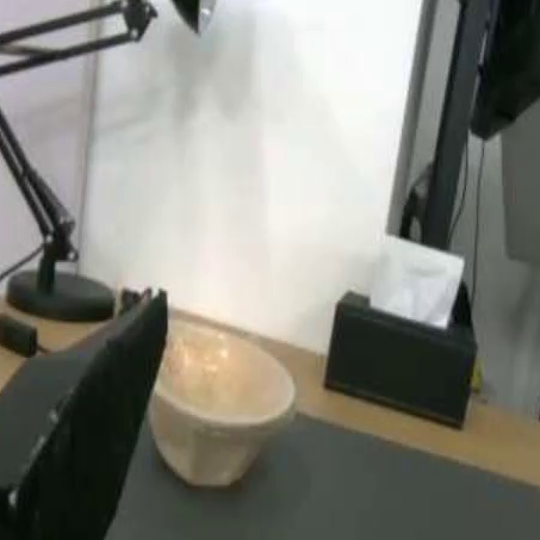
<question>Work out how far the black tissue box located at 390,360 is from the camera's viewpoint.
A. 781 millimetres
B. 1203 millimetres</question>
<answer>A. 781 millimetres</answer>
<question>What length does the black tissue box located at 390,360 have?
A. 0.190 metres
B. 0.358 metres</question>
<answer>A. 0.190 metres</answer>
